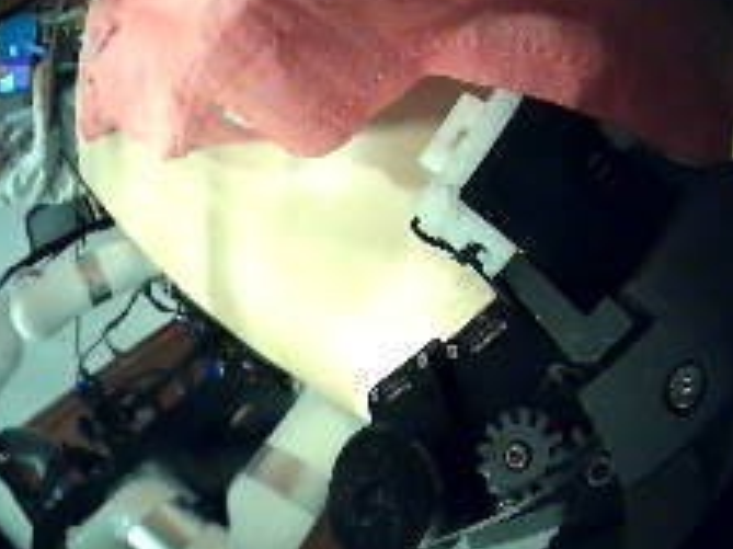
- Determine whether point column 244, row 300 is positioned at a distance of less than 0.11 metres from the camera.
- no
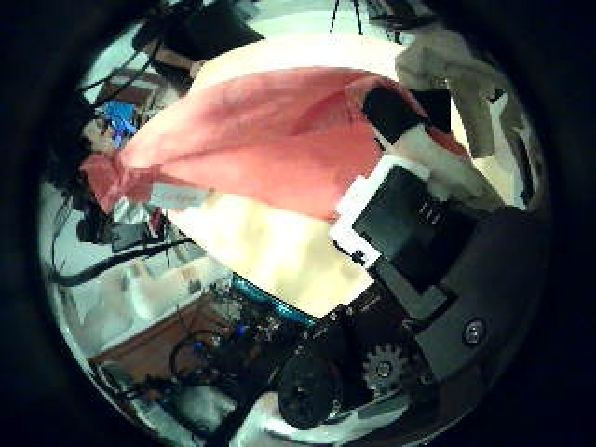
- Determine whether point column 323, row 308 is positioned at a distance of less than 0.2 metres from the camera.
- no
